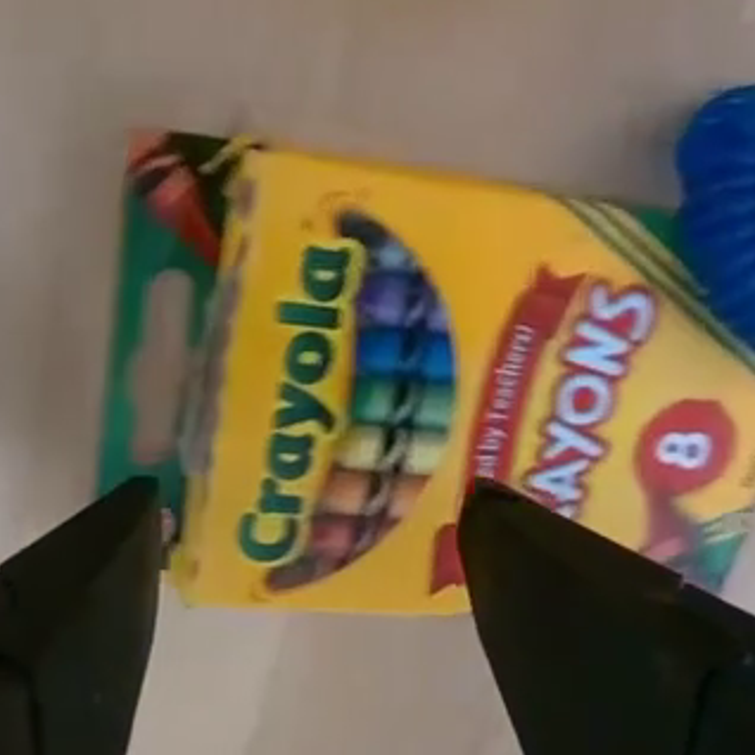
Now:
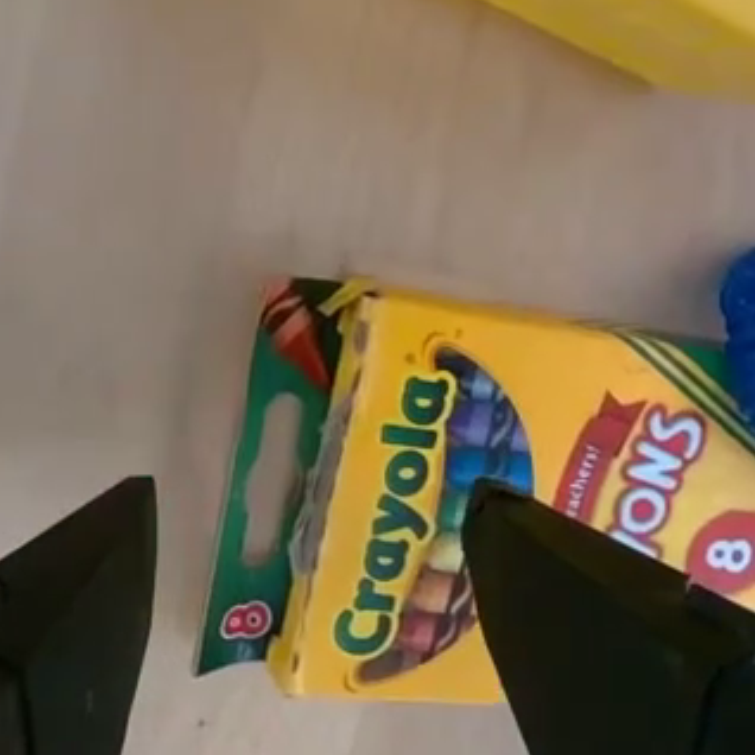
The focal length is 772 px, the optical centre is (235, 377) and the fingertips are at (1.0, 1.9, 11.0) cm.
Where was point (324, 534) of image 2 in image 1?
[217, 428]
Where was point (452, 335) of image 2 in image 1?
[356, 196]
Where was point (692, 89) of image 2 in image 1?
out of view
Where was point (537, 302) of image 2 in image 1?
[461, 160]
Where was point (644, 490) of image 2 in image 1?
[585, 376]
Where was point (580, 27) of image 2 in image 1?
out of view
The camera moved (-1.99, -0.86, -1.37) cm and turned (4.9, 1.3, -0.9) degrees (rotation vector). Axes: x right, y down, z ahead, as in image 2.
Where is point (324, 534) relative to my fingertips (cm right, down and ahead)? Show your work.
In image 1: (217, 428)
Lens distortion: small
Without the rotation = (217, 428) rotated by (-4.9, -1.3, 0.9) degrees = (198, 494)
Parallax in x = 198 - 324 = -126 px
Pixels from centre = 198 - 235 = -37 px
Depth = (focal length * move right - pixels from centre * move ahead) / parallax = (772 * (-1.99) - (-37) * (-1.37)) / (-126) = (-1536.28 - 50.69) / (-126) = -1586.97 / (-126) = 12.6 cm
Right of the camera = (x - centre x) * depth / focal length = (324 - 235) * 12.6 / 772 = 1.5 cm
Down from the camera = (y - centre y) * depth / focal length = (534 - 377) * 12.6 / 772 = 2.6 cm
Offset = (right, down, depth) - fingertips = (1.5, 2.6, 12.6) - (1.0, 1.9, 11.0) = (0.5, 0.7, 1.6) cm
Is that point where the fingertips would close? maybe
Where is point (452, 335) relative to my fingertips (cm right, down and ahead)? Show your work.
In image 1: (356, 196)
Lens distortion: small
Without the rotation = (356, 196) rotated by (-4.9, -1.3, 0.9) degrees = (339, 267)
Parallax in x = 339 - 452 = -113 px
Pixels from centre = 339 - 235 = 104 px
Depth = (focal length * move right - pixels from centre * move ahead) / parallax = (772 * (-1.99) - 104 * (-1.37)) / (-113) = (-1536.28 - (-142.48)) / (-113) = -1393.8 / (-113) = 12.3 cm
Right of the camera = (x - centre x) * depth / focal length = (452 - 235) * 12.3 / 772 = 3.5 cm
Down from the camera = (y - centre y) * depth / focal length = (335 - 377) * 12.3 / 772 = -0.7 cm
Offset = (right, down, depth) - fingertips = (3.5, -0.7, 12.3) - (1.0, 1.9, 11.0) = (2.5, -2.6, 1.3) cm
Is that point where the fingertips would close? no
